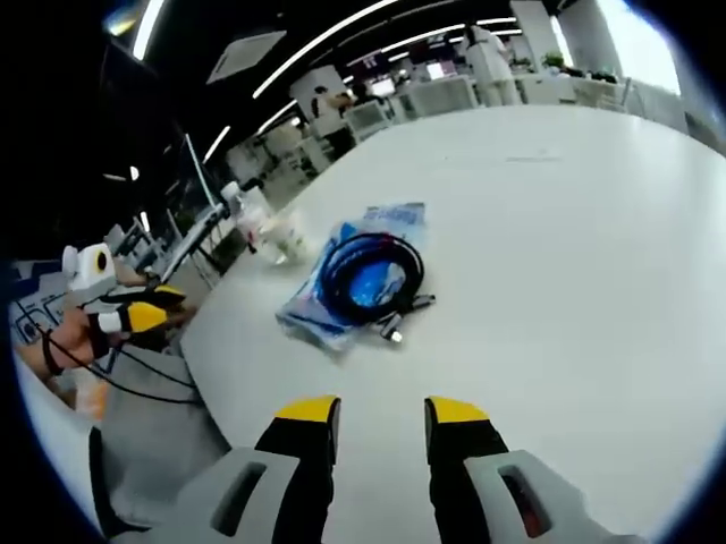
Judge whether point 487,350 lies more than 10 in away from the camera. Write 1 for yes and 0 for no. 0
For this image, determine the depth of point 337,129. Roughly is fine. 2.80 m
